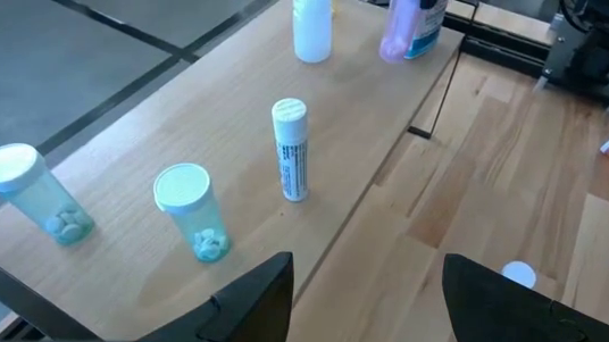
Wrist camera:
Estimate the sideways and vertical offset of the point seen at x=291, y=148 from the gripper's line of sight. (Unit: cm) Answer: I'd say 3.8 cm left and 1.7 cm up.
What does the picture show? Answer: A dark two-fingered gripper is over a wooden surface holding two translucent containers with pale lids, a white tube with a printed label and a couple of bottles.
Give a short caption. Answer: Gripper above containers on a wooden surface
would 18 cm of forward travel leave the gripper short of the point seen at x=291, y=148
Write 1 for yes and 0 for no. Answer: 0
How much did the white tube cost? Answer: The photo doesn't show its price, so I can't tell.
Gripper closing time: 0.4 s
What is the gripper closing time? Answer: 0.4 s
